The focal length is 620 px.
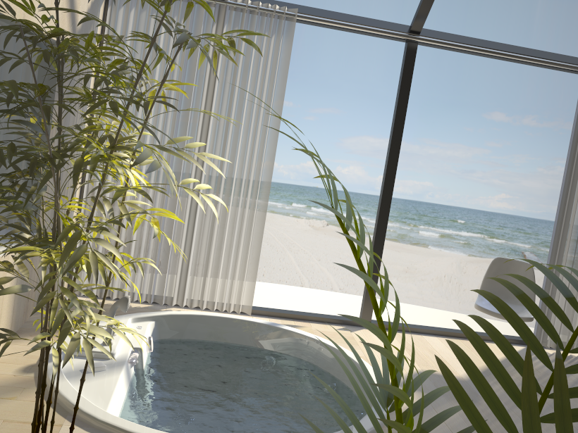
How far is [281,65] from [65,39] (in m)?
2.66

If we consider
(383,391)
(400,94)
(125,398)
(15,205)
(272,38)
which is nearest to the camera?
(383,391)

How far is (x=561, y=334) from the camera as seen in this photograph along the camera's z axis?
4.64 m

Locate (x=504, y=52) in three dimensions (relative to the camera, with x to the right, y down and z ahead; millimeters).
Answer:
(1484, -1131, 4215)

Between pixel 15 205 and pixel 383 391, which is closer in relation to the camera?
pixel 383 391

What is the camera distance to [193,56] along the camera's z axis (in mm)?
4010

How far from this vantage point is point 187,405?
285cm

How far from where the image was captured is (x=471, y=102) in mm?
14318

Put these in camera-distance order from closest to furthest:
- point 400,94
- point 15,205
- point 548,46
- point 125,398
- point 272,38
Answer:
point 15,205, point 125,398, point 272,38, point 400,94, point 548,46

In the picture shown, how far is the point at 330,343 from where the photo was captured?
3.55 meters

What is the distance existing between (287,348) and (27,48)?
8.68 ft

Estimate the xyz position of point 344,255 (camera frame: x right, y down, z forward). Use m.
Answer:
(1.33, 0.92, 14.99)

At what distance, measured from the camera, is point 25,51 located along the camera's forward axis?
2704 millimetres

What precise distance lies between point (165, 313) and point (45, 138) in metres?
1.19

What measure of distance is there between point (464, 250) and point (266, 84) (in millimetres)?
11583

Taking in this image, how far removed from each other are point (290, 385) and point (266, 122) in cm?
173

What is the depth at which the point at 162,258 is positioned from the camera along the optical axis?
4204 millimetres

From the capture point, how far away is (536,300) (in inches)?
572

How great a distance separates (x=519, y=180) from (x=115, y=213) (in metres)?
12.1

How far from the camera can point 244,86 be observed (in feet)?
13.3

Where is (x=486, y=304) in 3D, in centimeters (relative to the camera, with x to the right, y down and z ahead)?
(129, 57, 408)

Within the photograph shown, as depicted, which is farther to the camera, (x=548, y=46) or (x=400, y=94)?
(x=548, y=46)

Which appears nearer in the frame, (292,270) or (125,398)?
(125,398)
